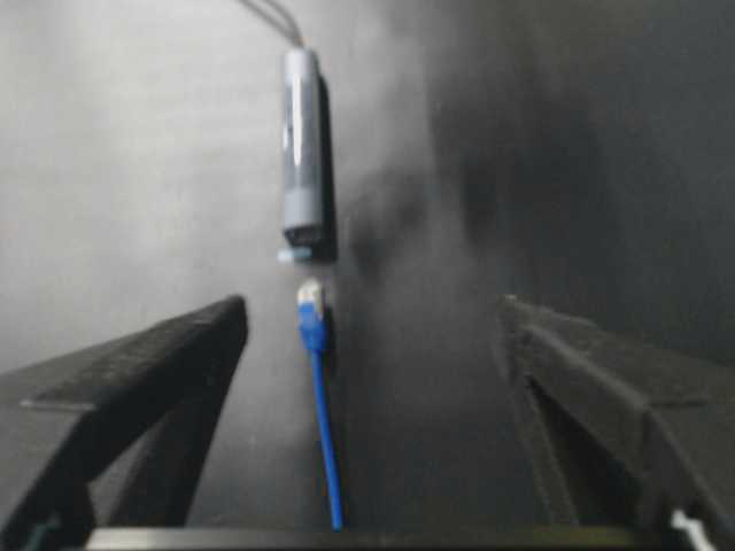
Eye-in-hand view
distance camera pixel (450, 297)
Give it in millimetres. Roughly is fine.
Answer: about 363 millimeters
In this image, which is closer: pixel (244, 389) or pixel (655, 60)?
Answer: pixel (244, 389)
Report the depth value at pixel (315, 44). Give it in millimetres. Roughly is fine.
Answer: about 461 millimeters
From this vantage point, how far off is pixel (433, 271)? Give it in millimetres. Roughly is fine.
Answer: about 372 millimeters
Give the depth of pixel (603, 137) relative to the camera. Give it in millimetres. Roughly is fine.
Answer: about 401 millimeters
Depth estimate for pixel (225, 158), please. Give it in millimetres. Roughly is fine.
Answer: about 424 millimeters
